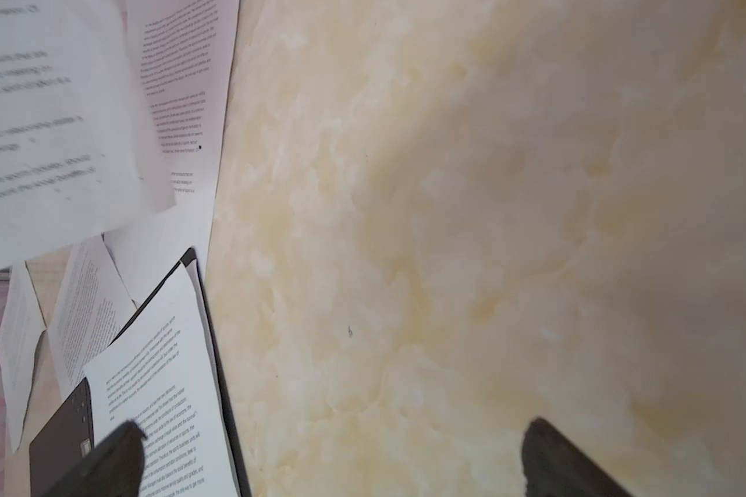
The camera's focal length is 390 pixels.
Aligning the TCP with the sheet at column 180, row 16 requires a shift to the left.
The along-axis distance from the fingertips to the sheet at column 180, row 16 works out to 35.4 centimetres.
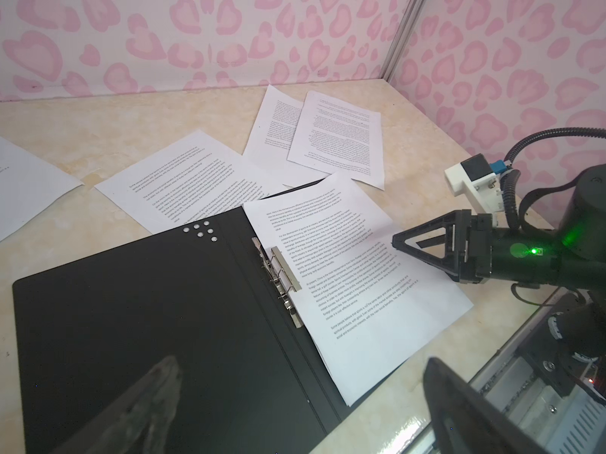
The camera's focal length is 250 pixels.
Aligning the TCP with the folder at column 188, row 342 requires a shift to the left.
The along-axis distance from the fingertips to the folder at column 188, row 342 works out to 14.5 centimetres.
